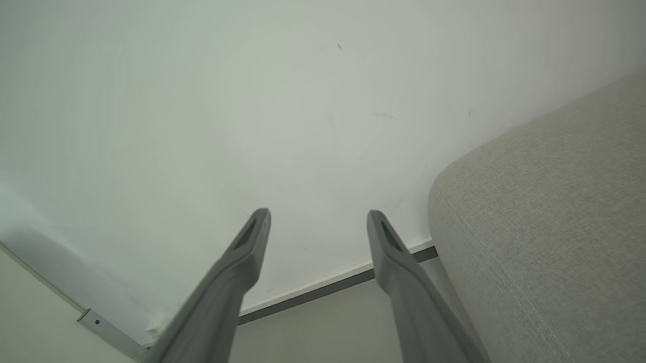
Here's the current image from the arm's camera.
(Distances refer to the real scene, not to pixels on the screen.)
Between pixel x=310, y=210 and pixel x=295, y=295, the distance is 32.4 centimeters.
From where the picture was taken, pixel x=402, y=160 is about 56.7 centimeters away.
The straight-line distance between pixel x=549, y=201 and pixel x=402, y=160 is 33.6 centimeters.
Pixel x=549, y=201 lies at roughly 24.8 centimeters from the camera.
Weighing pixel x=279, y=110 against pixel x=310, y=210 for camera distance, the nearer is pixel x=279, y=110.
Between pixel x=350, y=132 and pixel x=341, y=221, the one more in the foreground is pixel x=350, y=132.
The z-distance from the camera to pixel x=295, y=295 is 79.7 centimeters.
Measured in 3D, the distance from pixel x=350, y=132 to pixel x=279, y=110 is 16.0 centimeters.
